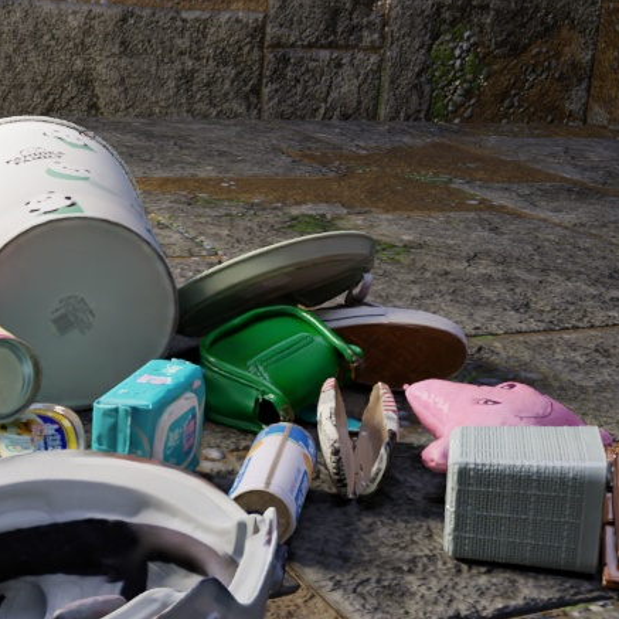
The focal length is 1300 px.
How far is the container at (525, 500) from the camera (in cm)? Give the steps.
Opposite edges: (444, 497), (604, 497)
Real size ≈ 11.7 cm
Size in pixels = 604 − 444 = 160 px
Depth = focal length × real size ÷ size in pixels = 1300 × 11.7 ÷ 160 = 95.1 cm
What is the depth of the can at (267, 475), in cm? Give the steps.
Opposite edges: (293, 423), (255, 513)
Real size ≈ 7.3 cm
Size in pixels = √((293 − 255)² + (513 − 423)²) = 98 px
Depth = focal length × real size ÷ size in pixels = 1300 × 7.3 ÷ 98 = 96.8 cm
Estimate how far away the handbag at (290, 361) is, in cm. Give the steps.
Opposite edges: (201, 360), (362, 360)
Real size ≈ 14.5 cm
Size in pixels = 362 − 201 = 161 px
Depth = focal length × real size ÷ size in pixels = 1300 × 14.5 ÷ 161 = 117.1 cm
